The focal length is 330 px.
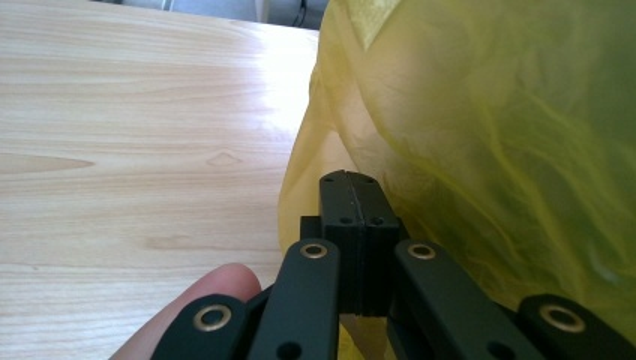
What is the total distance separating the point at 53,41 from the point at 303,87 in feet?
0.64

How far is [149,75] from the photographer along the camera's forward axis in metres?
0.25

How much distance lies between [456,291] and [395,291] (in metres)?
0.02

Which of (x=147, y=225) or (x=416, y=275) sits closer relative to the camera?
(x=416, y=275)

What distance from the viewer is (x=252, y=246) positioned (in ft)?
0.59

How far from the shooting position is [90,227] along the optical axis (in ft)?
0.54

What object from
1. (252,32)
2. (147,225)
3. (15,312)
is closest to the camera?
(15,312)

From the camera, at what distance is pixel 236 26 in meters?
0.32

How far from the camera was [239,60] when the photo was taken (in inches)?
11.29

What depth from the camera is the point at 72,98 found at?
0.22m

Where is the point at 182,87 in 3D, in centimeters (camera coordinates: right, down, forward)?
(-10.4, -7.1, 24.7)

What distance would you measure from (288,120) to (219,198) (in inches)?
3.50

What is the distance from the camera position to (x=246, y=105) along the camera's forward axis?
251mm

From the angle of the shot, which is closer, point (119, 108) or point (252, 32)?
point (119, 108)

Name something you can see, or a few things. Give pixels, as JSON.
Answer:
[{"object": "yellow film", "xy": [480, 135]}]

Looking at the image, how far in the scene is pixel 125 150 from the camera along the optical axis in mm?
199

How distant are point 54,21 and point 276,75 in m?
0.18

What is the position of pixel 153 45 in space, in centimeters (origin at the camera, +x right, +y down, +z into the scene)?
(-13.8, -11.3, 27.2)
